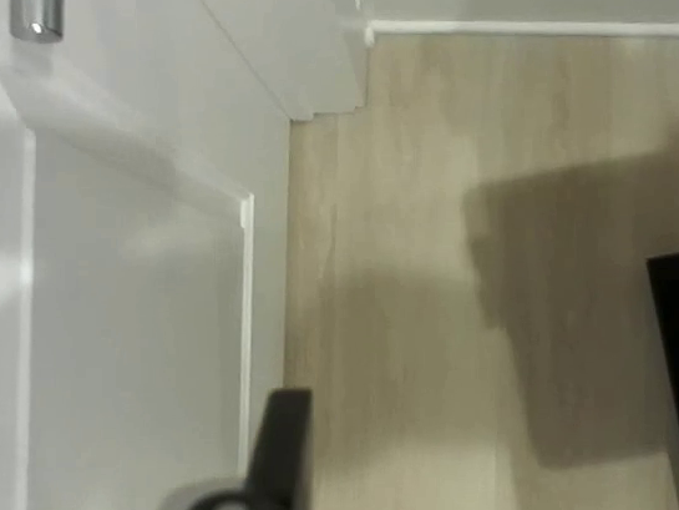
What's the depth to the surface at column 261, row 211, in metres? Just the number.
1.05
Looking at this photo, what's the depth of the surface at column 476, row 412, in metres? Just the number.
1.20
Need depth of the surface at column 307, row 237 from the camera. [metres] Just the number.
1.24
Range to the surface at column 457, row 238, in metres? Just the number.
1.22
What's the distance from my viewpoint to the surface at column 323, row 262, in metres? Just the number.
1.24
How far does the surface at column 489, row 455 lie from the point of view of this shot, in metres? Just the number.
1.20
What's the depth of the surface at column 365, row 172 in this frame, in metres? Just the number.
1.24
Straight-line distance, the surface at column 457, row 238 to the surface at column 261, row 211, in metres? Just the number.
0.30
